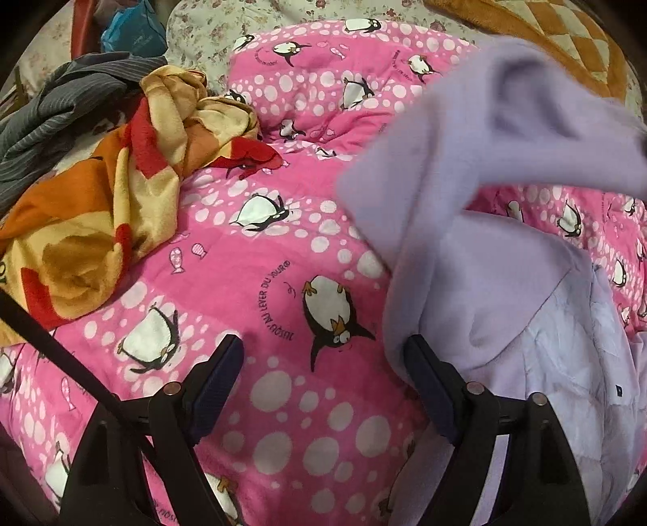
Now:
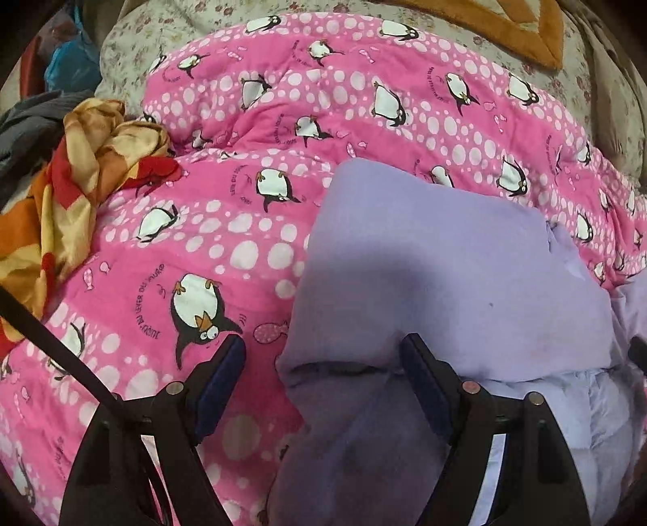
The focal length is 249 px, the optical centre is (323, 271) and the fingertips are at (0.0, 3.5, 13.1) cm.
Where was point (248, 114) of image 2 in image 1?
[348, 115]
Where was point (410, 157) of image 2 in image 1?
[492, 189]
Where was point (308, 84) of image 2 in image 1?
[412, 100]
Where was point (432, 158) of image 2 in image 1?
[511, 193]
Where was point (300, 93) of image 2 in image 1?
[404, 106]
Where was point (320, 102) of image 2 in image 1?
[421, 120]
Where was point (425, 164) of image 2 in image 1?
[504, 197]
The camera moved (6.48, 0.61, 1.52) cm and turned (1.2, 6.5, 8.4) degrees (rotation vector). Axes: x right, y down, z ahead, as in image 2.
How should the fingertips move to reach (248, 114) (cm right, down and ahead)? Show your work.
In image 1: (348, 115)
Lens distortion: too large to triangulate
Depth by eye ≈ 24.7 cm
Right of the camera ≈ -9.0 cm
Down from the camera ≈ -18.8 cm
From the fingertips = (right, down, depth) − fingertips = (-9.0, -18.8, 24.7) − (0.0, 3.5, 13.1) = (-9.0, -22.3, 11.6) cm
Would the fingertips close on that exact spot? no
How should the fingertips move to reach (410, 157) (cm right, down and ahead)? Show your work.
In image 1: (492, 189)
Lens distortion: too large to triangulate
Depth by eye ≈ 24.7 cm
Right of the camera ≈ 9.7 cm
Down from the camera ≈ -12.7 cm
From the fingertips = (right, down, depth) − fingertips = (9.7, -12.7, 24.7) − (0.0, 3.5, 13.1) = (9.7, -16.2, 11.6) cm
Would the fingertips close on that exact spot? no
